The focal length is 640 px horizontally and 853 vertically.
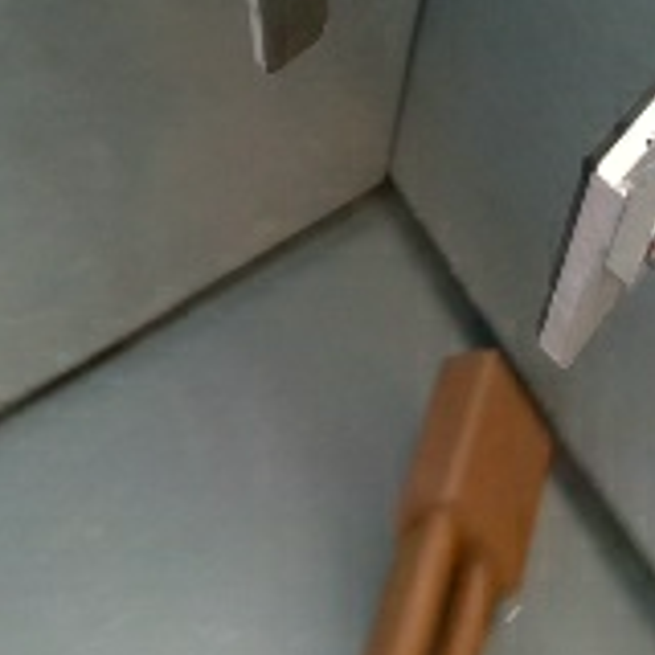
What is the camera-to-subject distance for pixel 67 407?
0.233 metres

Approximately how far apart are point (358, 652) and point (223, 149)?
13.9 cm

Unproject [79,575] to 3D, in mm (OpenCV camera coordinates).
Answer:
(-77, 58, 208)

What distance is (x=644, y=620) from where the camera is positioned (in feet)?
0.654

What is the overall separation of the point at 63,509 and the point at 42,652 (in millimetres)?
34

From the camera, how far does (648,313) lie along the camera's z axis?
20.1 centimetres

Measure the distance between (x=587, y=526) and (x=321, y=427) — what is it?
9.4 centimetres

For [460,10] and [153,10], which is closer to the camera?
[153,10]

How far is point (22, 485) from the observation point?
0.723 ft

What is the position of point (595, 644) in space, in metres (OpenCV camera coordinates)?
(0.084, 0.074, 0.197)

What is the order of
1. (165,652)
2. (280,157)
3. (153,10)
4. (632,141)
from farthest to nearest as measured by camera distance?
(280,157), (153,10), (165,652), (632,141)

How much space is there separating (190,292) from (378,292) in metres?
0.072

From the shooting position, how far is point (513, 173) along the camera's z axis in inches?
9.16

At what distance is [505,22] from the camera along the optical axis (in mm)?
238

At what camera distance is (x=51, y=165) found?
218 millimetres

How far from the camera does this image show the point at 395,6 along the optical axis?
0.842ft

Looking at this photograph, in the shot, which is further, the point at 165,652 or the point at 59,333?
the point at 59,333

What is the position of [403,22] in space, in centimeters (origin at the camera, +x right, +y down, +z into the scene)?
(3.1, -9.4, 25.9)

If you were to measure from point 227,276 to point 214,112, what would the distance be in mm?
48

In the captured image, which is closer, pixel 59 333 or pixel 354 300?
pixel 59 333

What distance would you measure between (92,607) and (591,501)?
6.46 inches

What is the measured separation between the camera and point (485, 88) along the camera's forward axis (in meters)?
0.242

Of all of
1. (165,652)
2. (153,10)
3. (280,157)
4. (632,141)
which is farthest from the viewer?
(280,157)
